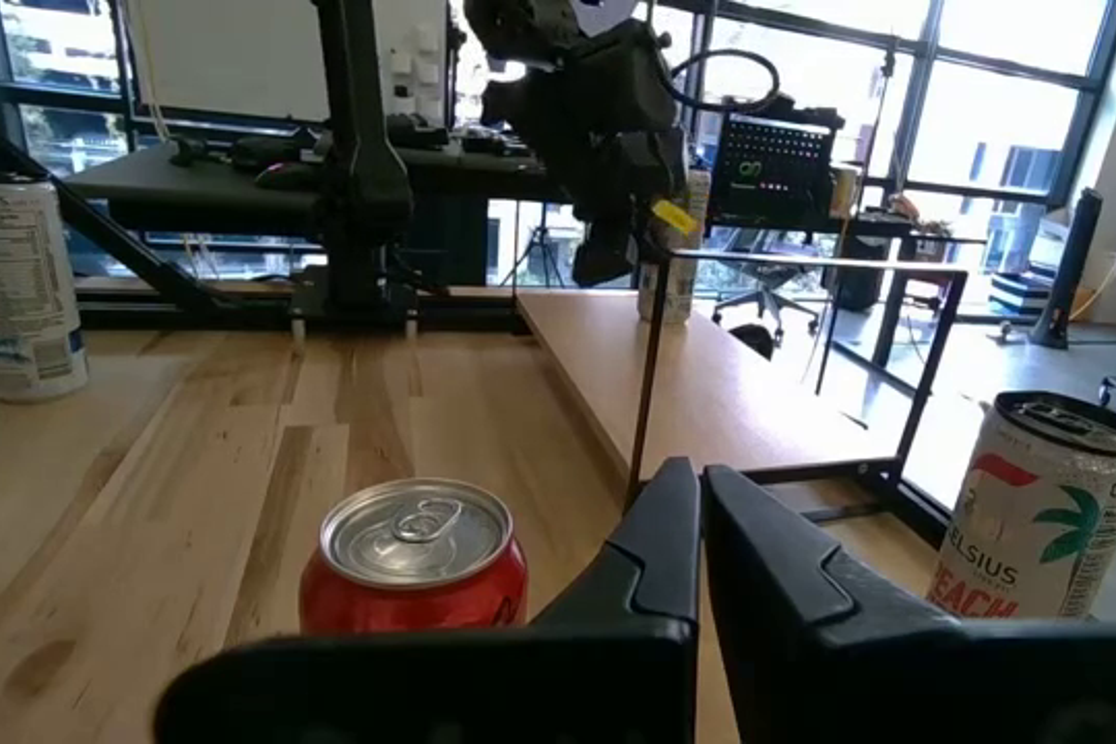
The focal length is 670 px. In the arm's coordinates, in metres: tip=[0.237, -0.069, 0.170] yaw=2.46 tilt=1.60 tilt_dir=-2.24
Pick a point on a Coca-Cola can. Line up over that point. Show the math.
Coca-Cola can: at (418, 559)
Where the gripper would land: below the image
Offset right in the image ≈ -0.067 m
Offset up in the image ≈ 0.059 m
Image right, in the arm's axes = (cos(yaw), sin(yaw)) = (cos(2.46), sin(2.46)) = (-0.777, 0.630)
Image up, in the arm's axes = (-sin(yaw), cos(yaw)) = (-0.630, -0.777)
Move = offset right · image right + offset up · image up = -0.067 · (-0.777, 0.630) + 0.059 · (-0.630, -0.777) = (0.015, -0.088) m
New position = tip + move = (0.237, -0.069) + (0.015, -0.088) = (0.252, -0.157) m
Distance to move = √(0.015² + (-0.088)²) = 0.089 m
Already lined up (within 0.02 m)? 0.089 ≥ 0.02, so no
